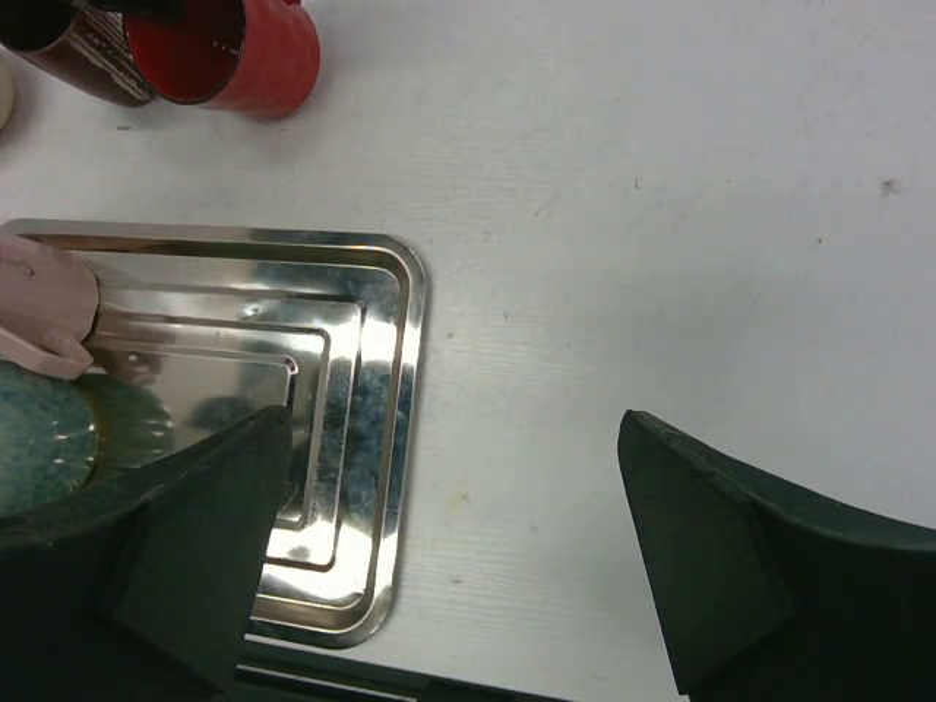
In pixel coordinates where y counts downward from the top row, which of the teal speckled ceramic mug seen at (47, 417) or the lilac mug seen at (50, 296) has the larger y value?
(1) the teal speckled ceramic mug
(2) the lilac mug
1
If the image were displayed upside down on a monitor, which of the lilac mug seen at (50, 296) or the teal speckled ceramic mug seen at (47, 417) would a viewer see further up the screen?
(1) the lilac mug
(2) the teal speckled ceramic mug
2
Which half of the picture would contain the part of the ridged steel tray seen at (231, 322), right or left, after a flip that keeps the left and right edges where they are?
(1) left
(2) right
1
